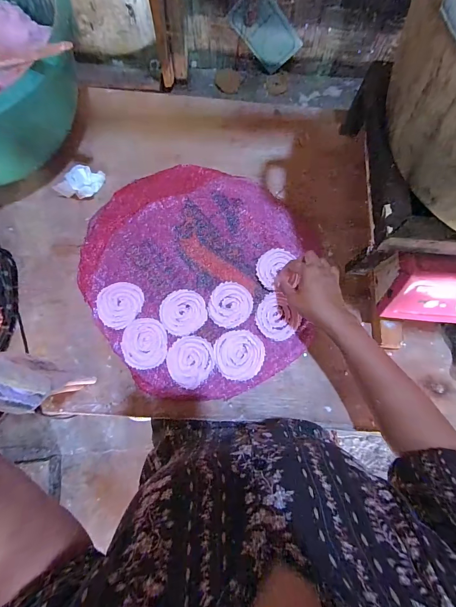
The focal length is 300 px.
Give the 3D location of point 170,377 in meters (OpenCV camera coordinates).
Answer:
(-0.093, 0.120, 0.485)

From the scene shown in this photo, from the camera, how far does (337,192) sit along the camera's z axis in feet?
1.84

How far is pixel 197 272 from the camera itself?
0.53 metres

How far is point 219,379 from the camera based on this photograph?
0.49 metres

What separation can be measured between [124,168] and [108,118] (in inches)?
4.77

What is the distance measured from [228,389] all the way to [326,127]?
538 mm

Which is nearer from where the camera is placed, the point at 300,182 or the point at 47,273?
the point at 47,273

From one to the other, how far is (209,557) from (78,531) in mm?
204

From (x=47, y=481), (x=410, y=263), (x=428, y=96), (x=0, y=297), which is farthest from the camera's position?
(x=47, y=481)

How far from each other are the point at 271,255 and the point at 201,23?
0.57 m

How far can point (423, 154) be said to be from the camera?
0.33 m

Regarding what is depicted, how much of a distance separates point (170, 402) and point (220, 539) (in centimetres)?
25.6

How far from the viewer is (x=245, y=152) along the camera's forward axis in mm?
604

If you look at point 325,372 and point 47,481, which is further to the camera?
point 47,481

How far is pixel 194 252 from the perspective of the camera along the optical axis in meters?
0.54

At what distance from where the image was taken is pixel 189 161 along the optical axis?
603 mm

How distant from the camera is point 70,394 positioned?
18.68 inches

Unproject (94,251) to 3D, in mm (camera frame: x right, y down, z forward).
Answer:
(-237, -93, 532)

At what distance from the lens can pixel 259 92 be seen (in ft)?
2.42

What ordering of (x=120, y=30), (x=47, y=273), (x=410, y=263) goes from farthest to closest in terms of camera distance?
1. (x=120, y=30)
2. (x=47, y=273)
3. (x=410, y=263)

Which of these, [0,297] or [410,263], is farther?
[0,297]

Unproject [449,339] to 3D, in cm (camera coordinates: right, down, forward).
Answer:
(38.6, 6.3, 52.2)

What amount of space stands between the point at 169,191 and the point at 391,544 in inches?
22.41
